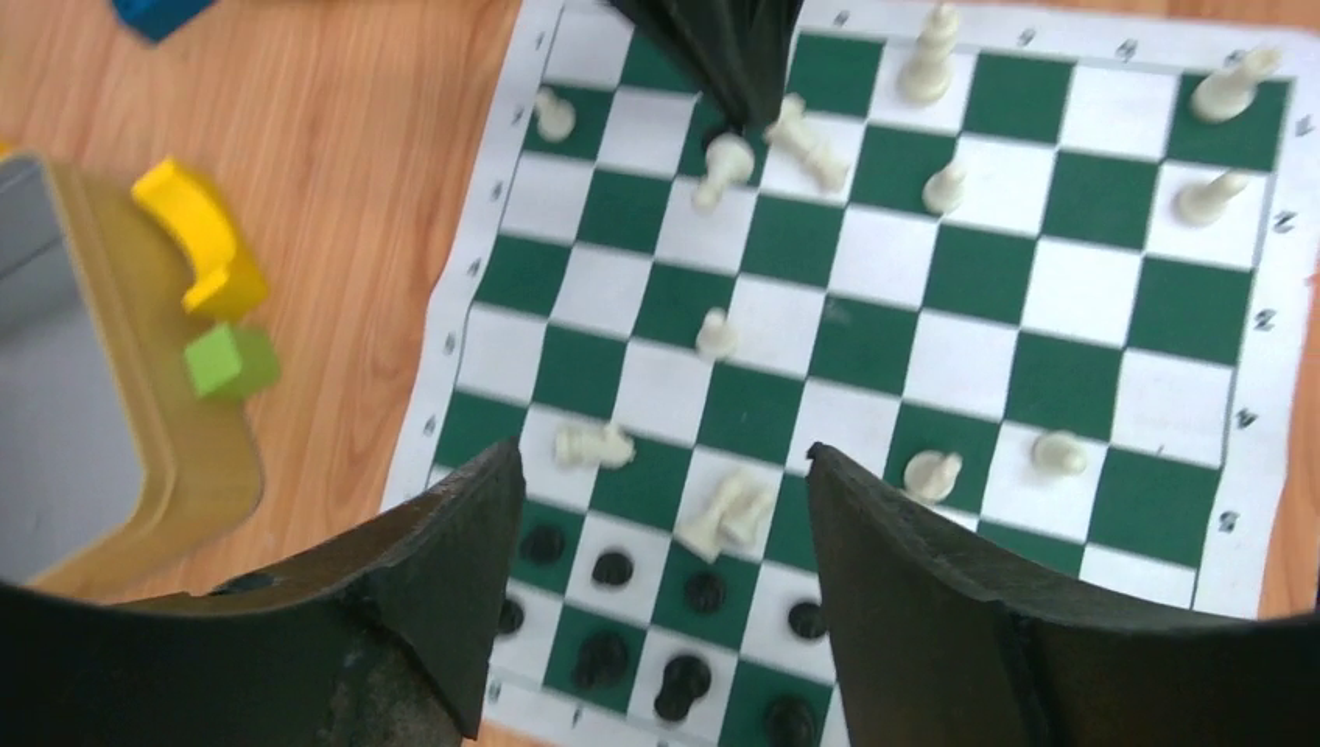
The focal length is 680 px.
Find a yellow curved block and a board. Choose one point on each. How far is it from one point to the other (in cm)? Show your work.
Yellow curved block: pixel (176, 195), depth ~ 31.9 cm
Board: pixel (1046, 312), depth ~ 25.5 cm
Difference in the image plane ~ 38.5 cm
Depth difference = 31.9 - 25.5 = 6.4 cm
Total distance = sqrt(difference in the image plane**2 + depth difference**2) = sqrt(38.5**2 + 6.4**2) = 39.0 cm
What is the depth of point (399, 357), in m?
0.308
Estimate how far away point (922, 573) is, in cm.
8.6
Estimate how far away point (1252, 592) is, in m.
0.230
